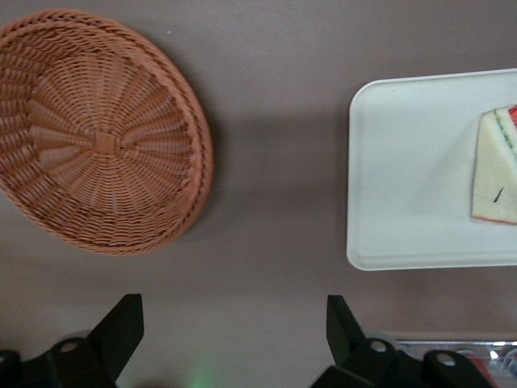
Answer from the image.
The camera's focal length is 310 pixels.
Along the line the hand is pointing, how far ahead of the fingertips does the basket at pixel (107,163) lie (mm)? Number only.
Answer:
271
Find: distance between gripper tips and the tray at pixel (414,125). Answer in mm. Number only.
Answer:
329
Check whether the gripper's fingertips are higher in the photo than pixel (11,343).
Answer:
yes
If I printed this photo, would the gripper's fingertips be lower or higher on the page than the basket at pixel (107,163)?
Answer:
lower
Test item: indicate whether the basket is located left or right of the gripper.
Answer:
left
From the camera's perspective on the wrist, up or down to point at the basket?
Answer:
up
